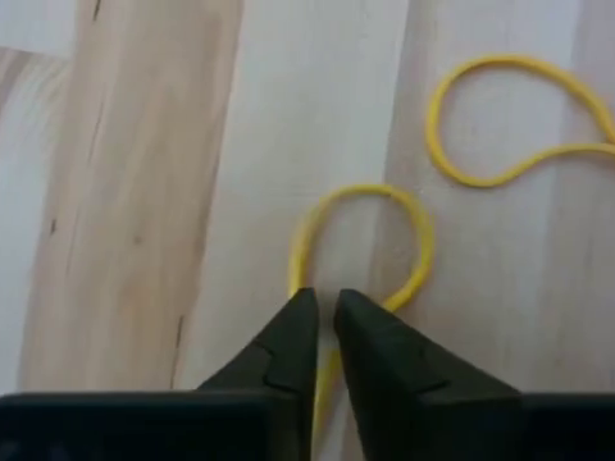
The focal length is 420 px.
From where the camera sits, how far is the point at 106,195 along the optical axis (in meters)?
0.103

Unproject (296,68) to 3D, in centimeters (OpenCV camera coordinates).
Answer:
(-0.3, -4.1, 10.5)

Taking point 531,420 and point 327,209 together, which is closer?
point 531,420

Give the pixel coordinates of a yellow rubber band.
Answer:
(363, 243)

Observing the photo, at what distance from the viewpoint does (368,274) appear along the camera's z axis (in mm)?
106

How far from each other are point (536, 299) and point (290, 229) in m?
0.065

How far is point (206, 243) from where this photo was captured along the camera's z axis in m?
0.104

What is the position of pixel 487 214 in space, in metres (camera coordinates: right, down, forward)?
(0.046, -0.004, 0.108)

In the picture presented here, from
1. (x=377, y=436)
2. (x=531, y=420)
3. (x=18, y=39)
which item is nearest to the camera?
(x=531, y=420)

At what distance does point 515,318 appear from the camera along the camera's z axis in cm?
10.7

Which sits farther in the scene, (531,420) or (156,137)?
(156,137)

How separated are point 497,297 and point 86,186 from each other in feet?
0.356

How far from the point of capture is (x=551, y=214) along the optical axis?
0.108m

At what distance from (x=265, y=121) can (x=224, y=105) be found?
0.037 feet

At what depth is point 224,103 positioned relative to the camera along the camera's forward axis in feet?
0.344

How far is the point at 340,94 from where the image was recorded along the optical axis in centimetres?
10.6

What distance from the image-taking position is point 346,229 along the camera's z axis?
0.107 m

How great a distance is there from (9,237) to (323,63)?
91 mm
